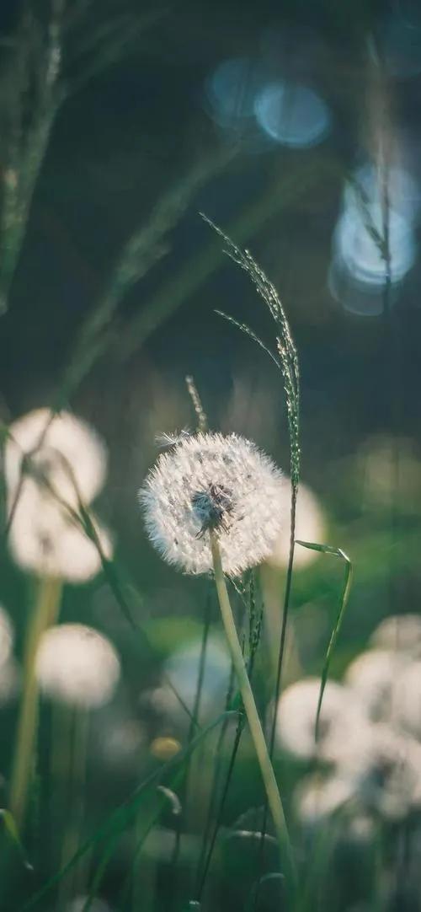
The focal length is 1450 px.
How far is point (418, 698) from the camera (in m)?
0.657
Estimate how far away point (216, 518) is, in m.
0.480
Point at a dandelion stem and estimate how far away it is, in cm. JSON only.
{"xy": [253, 715], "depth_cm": 41.9}
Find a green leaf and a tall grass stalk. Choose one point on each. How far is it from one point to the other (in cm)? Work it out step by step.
Green leaf: pixel (339, 615), depth ~ 42.9 cm
Tall grass stalk: pixel (290, 407), depth ~ 41.6 cm
Difference across the image ~ 6.3 cm
Depth difference = 42.9 - 41.6 = 1.3 cm
Total distance = sqrt(difference across the image**2 + depth difference**2) = sqrt(6.3**2 + 1.3**2) = 6.4 cm
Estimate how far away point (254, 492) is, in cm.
50.1
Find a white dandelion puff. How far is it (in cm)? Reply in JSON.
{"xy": [212, 502], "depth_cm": 48.5}
